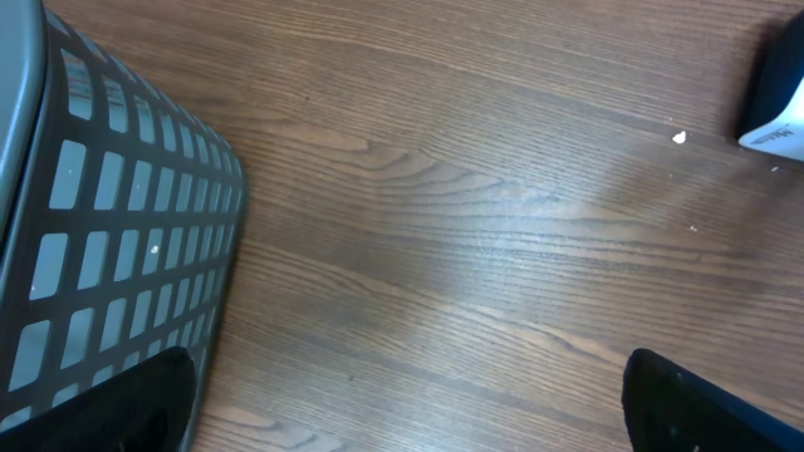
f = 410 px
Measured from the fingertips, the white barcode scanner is 15.6 inches away.
